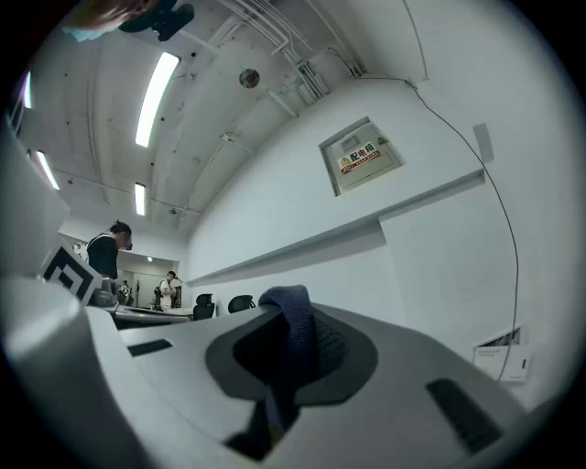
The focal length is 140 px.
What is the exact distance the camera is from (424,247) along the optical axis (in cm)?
54.3

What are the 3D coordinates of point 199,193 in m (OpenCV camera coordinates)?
(-2.053, -0.855, 2.518)

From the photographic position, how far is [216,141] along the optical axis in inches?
67.91

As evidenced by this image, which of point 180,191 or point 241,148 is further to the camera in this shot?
point 180,191

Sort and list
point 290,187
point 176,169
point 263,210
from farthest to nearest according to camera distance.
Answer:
point 176,169, point 263,210, point 290,187

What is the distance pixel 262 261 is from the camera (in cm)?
144.2

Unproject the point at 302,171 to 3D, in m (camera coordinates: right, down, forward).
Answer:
(0.055, -0.533, 1.121)

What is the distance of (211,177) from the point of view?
2203 millimetres

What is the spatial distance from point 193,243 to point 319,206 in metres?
3.699

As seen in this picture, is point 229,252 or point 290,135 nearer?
point 290,135

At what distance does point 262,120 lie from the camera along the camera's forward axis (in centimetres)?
149.8

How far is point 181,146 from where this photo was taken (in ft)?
5.225

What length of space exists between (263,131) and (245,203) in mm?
1075

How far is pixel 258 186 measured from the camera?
1535mm

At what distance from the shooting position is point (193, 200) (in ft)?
8.703

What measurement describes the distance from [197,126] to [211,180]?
1032mm

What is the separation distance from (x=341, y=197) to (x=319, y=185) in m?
0.223

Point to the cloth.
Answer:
[296, 323]
